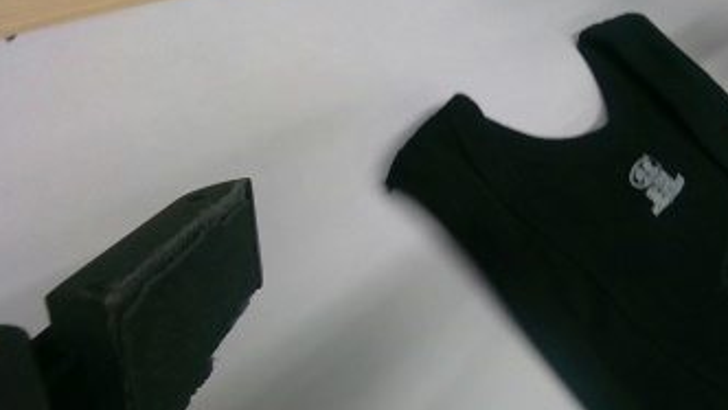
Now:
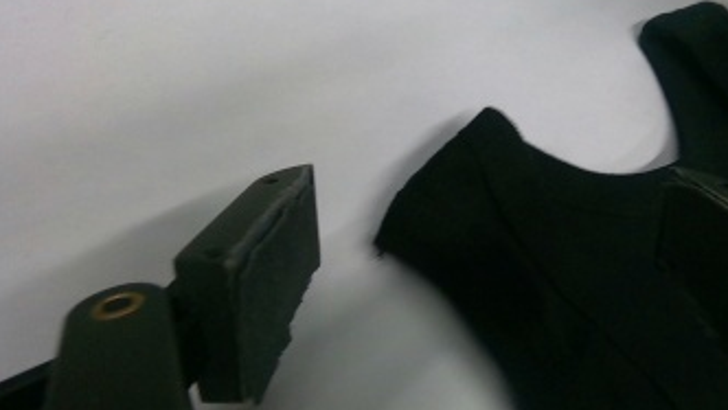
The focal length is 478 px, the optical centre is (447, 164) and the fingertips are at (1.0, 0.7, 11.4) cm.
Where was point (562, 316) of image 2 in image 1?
[520, 230]
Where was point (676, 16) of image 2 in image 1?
[605, 26]
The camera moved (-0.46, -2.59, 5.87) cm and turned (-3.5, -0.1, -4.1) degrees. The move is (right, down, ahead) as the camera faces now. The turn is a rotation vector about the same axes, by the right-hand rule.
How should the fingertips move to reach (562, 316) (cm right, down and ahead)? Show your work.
Match in image 1: (520, 230)
Lens distortion: small
With the camera's turn undone = (520, 230) rotated by (3.5, 0.1, 4.1) degrees = (517, 206)
Shift in y = 206 - 316 = -110 px
Pixels from centre = 206 - 164 = 42 px
Depth = (focal length × move down - pixels from centre × move ahead) / shift = (478 × (-2.59) - 42 × 5.87) / (-110) = (-1238.02 - 246.54) / (-110) = -1484.56 / (-110) = 13.5 cm
Right of the camera = (x - centre x) × depth / focal length = (562 - 447) × 13.5 / 478 = 3.2 cm
Down from the camera = (y - centre y) × depth / focal length = (316 - 164) × 13.5 / 478 = 4.3 cm
From the fingertips = (right, down, depth) - fingertips = (3.2, 4.3, 13.5) - (1.0, 0.7, 11.4) = (2.2, 3.6, 2.1) cm
Would the fingertips close on that exact spot? no
